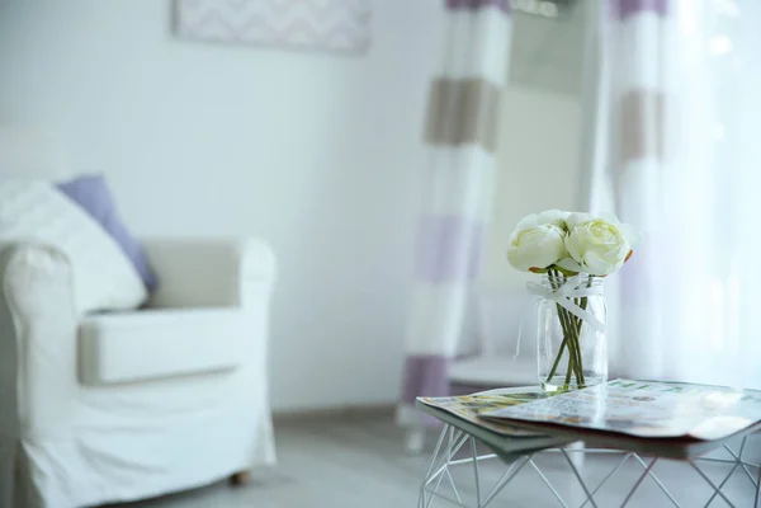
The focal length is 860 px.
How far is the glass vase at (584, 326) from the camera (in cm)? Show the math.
Edge pixels: (560, 273), (568, 389)
Real size ≈ 16.5 cm
Apparent size = √((568 - 560)² + (389 - 273)²) = 116 px
Depth = focal length × real size / apparent size = 860 × 16.5 / 116 = 122.3 cm
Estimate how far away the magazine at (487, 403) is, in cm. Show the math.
Edge pixels: (416, 399), (544, 395)
Real size ≈ 17.2 cm
Apparent size = √((544 - 416)² + (399 - 395)²) = 128 px
Depth = focal length × real size / apparent size = 860 × 17.2 / 128 = 115.6 cm
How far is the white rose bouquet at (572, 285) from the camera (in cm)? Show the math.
Edge pixels: (600, 213), (544, 390)
Real size ≈ 25.6 cm
Apparent size = √((600 - 544)² + (390 - 213)²) = 186 px
Depth = focal length × real size / apparent size = 860 × 25.6 / 186 = 118.4 cm
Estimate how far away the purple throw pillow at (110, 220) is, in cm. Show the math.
Edge pixels: (63, 181), (156, 288)
Real size ≈ 37.7 cm
Apparent size = √((156 - 63)² + (288 - 181)²) = 142 px
Depth = focal length × real size / apparent size = 860 × 37.7 / 142 = 228.3 cm
